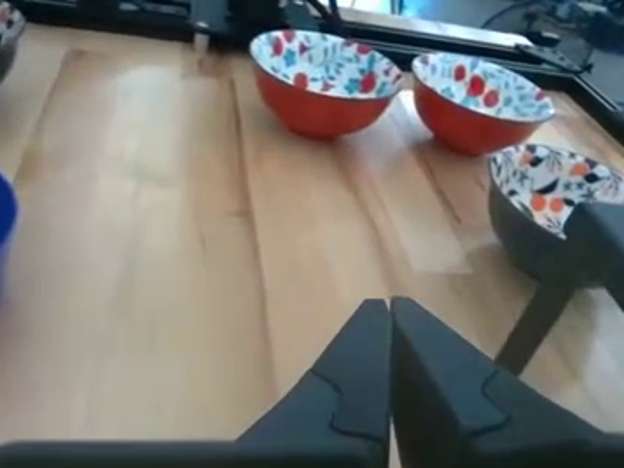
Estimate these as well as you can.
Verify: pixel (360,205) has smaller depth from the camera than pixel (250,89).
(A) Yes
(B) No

(A) Yes

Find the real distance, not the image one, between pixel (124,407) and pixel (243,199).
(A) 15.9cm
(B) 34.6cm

(A) 15.9cm

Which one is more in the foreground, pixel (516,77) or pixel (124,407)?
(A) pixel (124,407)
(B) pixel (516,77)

(A) pixel (124,407)

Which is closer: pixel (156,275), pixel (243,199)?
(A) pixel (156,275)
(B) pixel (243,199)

(A) pixel (156,275)

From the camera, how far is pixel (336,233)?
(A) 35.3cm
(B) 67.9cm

(A) 35.3cm

